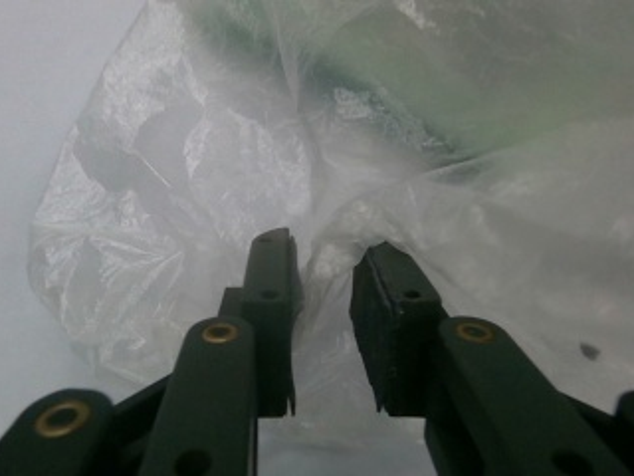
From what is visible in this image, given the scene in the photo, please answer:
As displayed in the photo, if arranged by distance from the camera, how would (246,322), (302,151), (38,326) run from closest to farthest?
(246,322) → (38,326) → (302,151)

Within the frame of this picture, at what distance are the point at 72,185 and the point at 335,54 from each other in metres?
0.11

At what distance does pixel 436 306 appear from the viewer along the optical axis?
0.08 meters

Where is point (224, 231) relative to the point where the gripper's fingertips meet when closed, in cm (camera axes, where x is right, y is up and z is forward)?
(-2.8, 1.0, 1.6)

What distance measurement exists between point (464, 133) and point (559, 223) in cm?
4.7

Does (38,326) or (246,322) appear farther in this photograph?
(38,326)

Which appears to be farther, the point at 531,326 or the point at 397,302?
the point at 531,326

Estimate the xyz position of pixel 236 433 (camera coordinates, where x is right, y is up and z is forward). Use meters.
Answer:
(-0.010, -0.024, 0.052)

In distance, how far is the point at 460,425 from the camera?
0.224ft

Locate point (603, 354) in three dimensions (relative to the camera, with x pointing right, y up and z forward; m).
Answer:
(0.077, -0.031, 0.122)

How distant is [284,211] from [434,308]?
2.73 inches

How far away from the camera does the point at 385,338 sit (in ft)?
0.26

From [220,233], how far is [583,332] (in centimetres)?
10.8

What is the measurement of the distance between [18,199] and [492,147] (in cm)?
17.1

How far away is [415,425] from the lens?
100 mm

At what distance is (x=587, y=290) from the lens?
134mm

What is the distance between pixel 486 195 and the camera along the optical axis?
148 mm

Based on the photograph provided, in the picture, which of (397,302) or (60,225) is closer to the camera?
(397,302)

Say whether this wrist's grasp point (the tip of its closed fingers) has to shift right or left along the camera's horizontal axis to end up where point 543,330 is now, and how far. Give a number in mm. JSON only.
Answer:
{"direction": "right", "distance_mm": 63}

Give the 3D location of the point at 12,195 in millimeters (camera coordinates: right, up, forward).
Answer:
(-106, 15, 141)

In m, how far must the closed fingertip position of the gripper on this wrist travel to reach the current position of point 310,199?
0.03

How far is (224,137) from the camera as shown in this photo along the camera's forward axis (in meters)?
0.15

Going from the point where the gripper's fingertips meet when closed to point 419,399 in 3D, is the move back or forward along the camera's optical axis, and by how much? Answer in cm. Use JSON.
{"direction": "back", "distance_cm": 3.4}

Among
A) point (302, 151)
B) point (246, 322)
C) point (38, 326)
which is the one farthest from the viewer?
point (302, 151)

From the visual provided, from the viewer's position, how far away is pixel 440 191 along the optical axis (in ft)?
0.48

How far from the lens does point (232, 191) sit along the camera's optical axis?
13.9 centimetres

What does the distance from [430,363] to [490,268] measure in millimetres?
66
